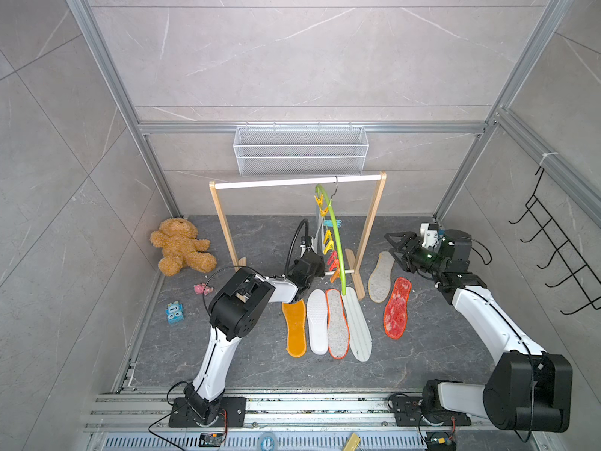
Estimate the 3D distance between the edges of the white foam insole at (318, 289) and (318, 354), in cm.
22.2
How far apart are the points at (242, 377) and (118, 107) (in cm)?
91.6
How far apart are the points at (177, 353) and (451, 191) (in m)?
1.199
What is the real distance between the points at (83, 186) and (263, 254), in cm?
60.8
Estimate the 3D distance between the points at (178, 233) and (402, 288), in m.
0.870
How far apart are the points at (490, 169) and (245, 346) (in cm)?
103.1
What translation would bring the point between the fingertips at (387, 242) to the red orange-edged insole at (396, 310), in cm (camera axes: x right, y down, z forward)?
7.0, 23.5, 11.8
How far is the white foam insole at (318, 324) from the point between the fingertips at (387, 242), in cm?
34.8
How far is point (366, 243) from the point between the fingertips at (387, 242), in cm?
7.3
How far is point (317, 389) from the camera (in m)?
0.805
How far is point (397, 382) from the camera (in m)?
0.804
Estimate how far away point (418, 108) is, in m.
0.906
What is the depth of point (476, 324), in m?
0.532
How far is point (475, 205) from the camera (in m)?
1.037
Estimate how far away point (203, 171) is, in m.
1.090
